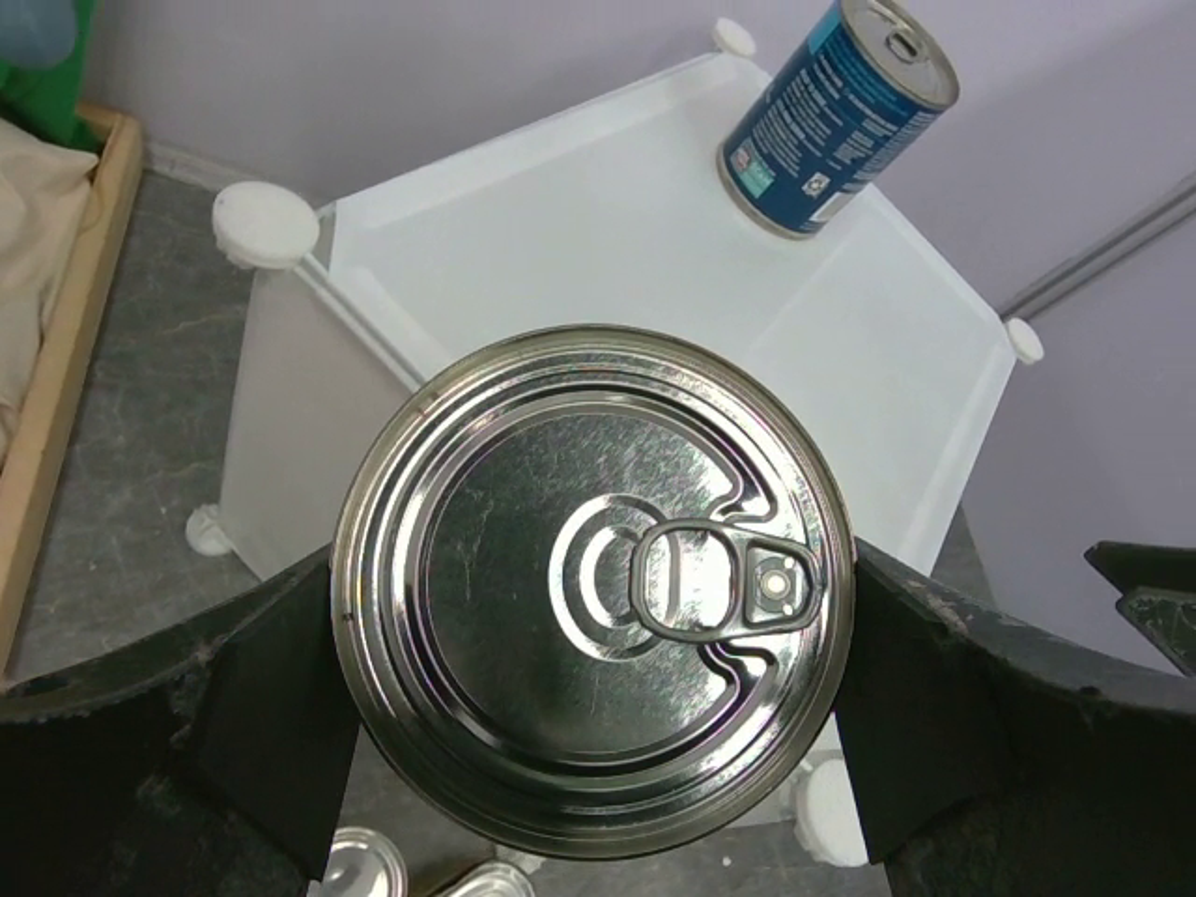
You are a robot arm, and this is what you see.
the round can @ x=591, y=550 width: 82 mm
